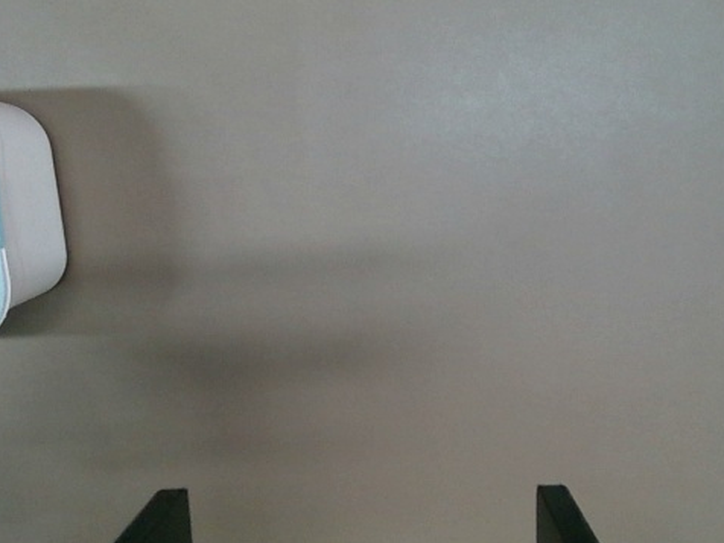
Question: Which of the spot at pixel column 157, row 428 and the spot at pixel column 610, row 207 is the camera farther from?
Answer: spot at pixel column 157, row 428

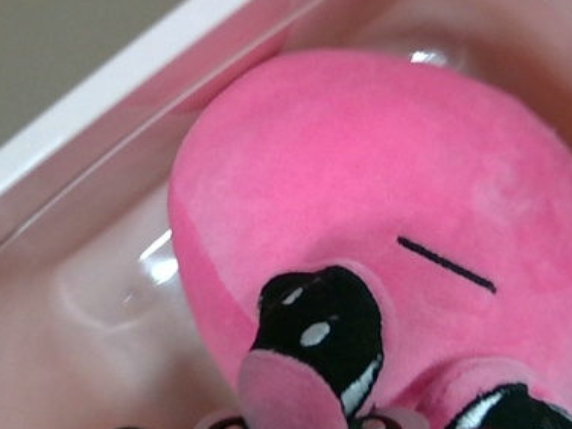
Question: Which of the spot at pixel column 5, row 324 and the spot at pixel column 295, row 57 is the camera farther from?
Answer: spot at pixel column 5, row 324

